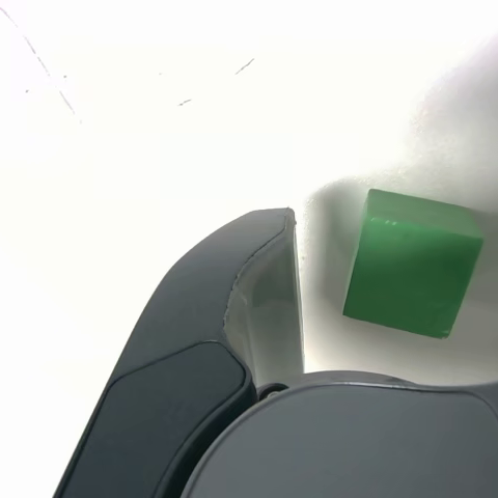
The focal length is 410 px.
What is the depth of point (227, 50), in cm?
16.0
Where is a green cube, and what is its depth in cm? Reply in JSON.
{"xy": [420, 244], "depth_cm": 13.1}
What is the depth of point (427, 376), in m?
0.195
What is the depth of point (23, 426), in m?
0.282
